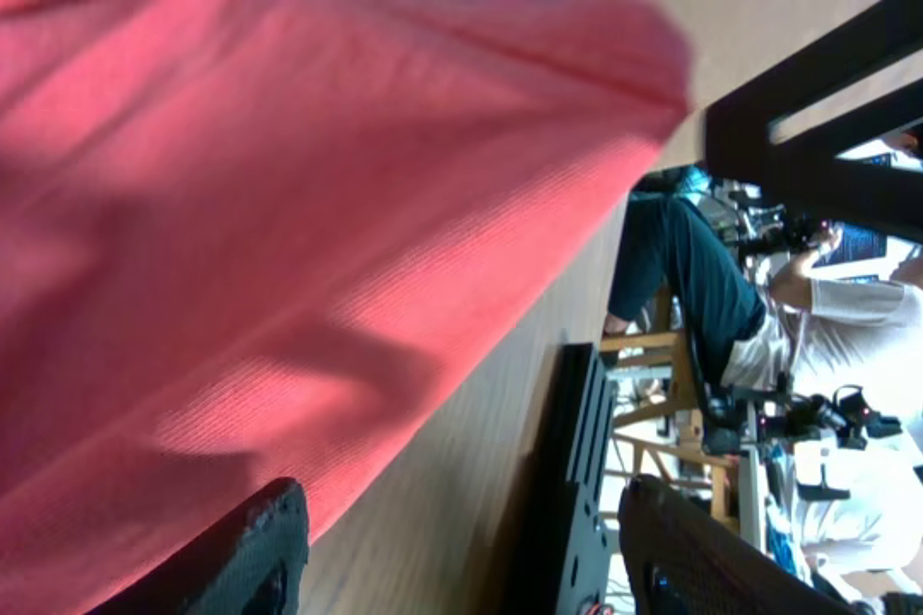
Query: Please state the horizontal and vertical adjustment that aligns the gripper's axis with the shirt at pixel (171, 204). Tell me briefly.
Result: Shift 6.3cm left and 4.0cm up.
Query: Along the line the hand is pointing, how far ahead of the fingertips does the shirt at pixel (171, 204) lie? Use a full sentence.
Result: The along-axis distance from the fingertips to the shirt at pixel (171, 204) works out to 4.6cm.
